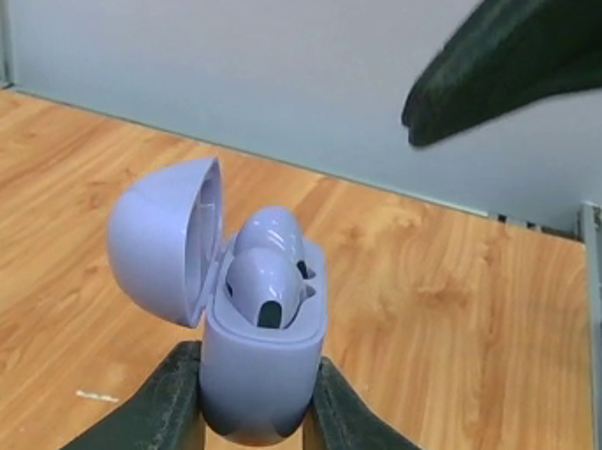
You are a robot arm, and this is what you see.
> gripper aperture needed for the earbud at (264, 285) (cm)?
1.4 cm.
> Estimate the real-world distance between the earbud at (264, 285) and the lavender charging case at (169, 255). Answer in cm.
1.7 cm.
